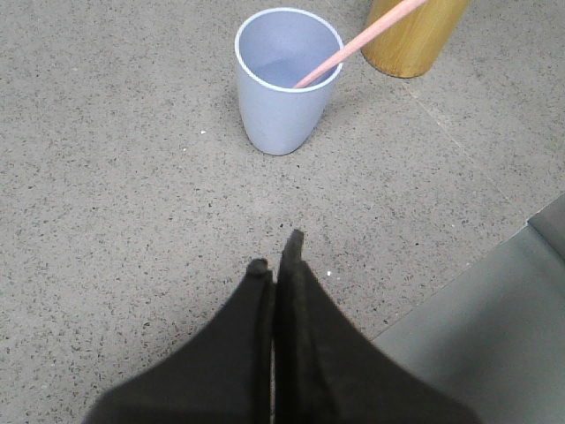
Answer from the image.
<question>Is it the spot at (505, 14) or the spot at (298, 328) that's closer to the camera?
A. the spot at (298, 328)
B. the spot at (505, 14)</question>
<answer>A</answer>
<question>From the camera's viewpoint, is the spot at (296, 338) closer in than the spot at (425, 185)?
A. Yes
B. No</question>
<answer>A</answer>
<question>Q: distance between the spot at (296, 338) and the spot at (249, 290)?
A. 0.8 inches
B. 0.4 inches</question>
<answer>A</answer>
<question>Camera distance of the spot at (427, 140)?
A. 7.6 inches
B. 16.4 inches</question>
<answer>B</answer>
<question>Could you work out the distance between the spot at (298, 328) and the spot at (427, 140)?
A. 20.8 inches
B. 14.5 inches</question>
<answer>B</answer>
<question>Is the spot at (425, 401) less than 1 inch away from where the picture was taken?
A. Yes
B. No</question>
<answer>B</answer>
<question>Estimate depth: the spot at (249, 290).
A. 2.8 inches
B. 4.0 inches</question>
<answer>B</answer>
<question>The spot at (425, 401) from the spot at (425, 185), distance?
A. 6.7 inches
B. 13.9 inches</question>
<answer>B</answer>
